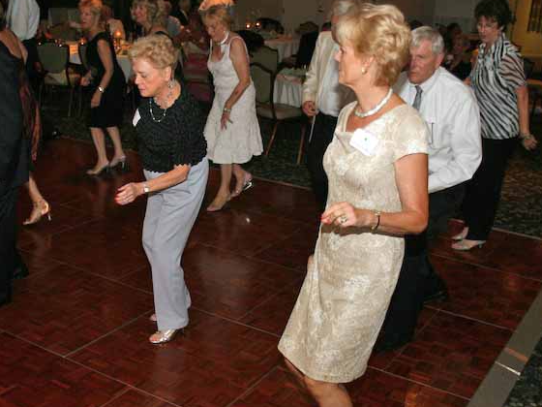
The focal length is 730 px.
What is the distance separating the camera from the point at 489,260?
5.05 meters

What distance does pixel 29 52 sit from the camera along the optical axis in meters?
7.34

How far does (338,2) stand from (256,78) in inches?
124

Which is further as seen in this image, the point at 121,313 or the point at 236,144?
the point at 236,144

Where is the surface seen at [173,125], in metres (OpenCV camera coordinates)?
(-0.42, -0.34, 3.15)

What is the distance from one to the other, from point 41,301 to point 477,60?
3160 mm

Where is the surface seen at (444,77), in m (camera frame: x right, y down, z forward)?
(0.80, -0.58, 3.49)

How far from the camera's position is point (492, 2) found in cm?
458

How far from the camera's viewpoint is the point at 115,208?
18.2 ft

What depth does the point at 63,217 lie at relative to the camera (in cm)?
530

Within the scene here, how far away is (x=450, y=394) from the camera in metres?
3.35

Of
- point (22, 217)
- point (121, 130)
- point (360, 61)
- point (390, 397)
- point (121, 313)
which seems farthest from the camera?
point (121, 130)

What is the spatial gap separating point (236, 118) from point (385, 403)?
2860 mm

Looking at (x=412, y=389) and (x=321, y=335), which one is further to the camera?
(x=412, y=389)

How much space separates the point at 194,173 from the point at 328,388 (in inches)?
50.5

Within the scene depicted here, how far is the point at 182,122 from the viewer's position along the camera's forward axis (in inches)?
125

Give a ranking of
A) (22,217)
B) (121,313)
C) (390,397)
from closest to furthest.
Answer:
1. (390,397)
2. (121,313)
3. (22,217)

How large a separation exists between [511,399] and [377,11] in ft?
6.80

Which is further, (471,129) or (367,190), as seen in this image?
(471,129)

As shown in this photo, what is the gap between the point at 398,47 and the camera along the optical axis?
6.81 ft

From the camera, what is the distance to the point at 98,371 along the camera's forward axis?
10.8ft

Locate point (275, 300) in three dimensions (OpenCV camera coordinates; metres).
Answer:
(0.02, 0.55, 4.18)

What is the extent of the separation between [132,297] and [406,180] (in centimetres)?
238
